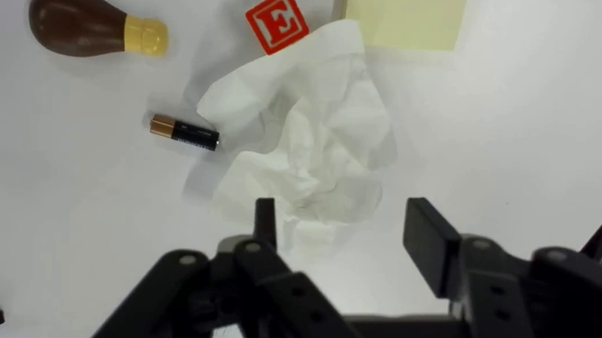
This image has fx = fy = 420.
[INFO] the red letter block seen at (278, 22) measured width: 1.2 in.
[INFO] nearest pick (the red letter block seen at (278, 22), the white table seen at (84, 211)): The red letter block.
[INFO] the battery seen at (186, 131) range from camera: 11.5 in.
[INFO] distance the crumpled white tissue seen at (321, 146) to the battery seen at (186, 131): 3.8 in.
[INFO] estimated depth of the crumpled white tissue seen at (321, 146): 12.1 in.
